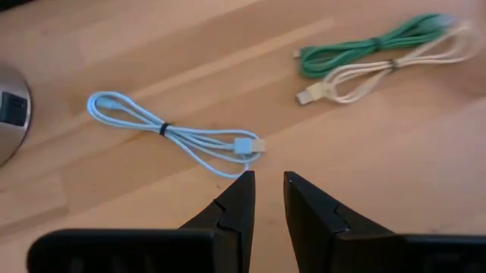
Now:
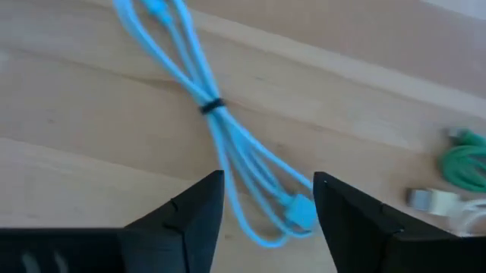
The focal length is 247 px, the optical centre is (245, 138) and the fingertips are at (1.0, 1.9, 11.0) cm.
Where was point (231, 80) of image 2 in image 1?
[167, 110]
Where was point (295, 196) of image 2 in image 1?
[234, 141]
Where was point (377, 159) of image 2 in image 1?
[266, 94]
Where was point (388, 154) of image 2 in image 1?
[270, 88]
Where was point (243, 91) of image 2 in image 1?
[175, 111]
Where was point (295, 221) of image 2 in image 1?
[241, 152]
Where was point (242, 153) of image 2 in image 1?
[194, 139]
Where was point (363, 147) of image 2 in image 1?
[254, 94]
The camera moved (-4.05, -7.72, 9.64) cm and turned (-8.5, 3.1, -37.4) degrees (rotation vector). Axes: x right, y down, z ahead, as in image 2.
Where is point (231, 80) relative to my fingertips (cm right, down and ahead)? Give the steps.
Match in image 1: (167, 110)
Lens distortion: small
With the camera's turn undone = (167, 110) rotated by (8.5, -3.1, 37.4) degrees = (197, 25)
Shift in y = 25 - 80 = -55 px
Pixels from centre = 25 - 138 = -113 px
Depth = (focal length · move down - pixels from centre · move ahead) / shift = (247 · (-7.72) - (-113) · 9.64) / (-55) = (-1906.84 - (-1089.32)) / (-55) = -817.52 / (-55) = 14.9 cm
Right of the camera = (x - centre x) · depth / focal length = (231 - 245) · 14.9 / 247 = -0.8 cm
Down from the camera = (y - centre y) · depth / focal length = (80 - 138) · 14.9 / 247 = -3.5 cm
From the fingertips = (right, down, depth) - fingertips = (-0.8, -3.5, 14.9) - (1.0, 1.9, 11.0) = (-1.8, -5.4, 3.9) cm
Between the fingers? no
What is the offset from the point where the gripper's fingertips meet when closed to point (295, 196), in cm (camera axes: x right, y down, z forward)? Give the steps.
Match in image 1: (234, 141)
Lens distortion: small
With the camera's turn undone = (234, 141) rotated by (8.5, -3.1, 37.4) degrees = (233, 95)
Shift in y = 95 - 196 = -101 px
Pixels from centre = 95 - 138 = -43 px
Depth = (focal length · move down - pixels from centre · move ahead) / shift = (247 · (-7.72) - (-43) · 9.64) / (-101) = (-1906.84 - (-414.52)) / (-101) = -1492.32 / (-101) = 14.8 cm
Right of the camera = (x - centre x) · depth / focal length = (295 - 245) · 14.8 / 247 = 3.0 cm
Down from the camera = (y - centre y) · depth / focal length = (196 - 138) · 14.8 / 247 = 3.5 cm
From the fingertips = (right, down, depth) - fingertips = (3.0, 3.5, 14.8) - (1.0, 1.9, 11.0) = (2.0, 1.6, 3.8) cm
Between the fingers? no
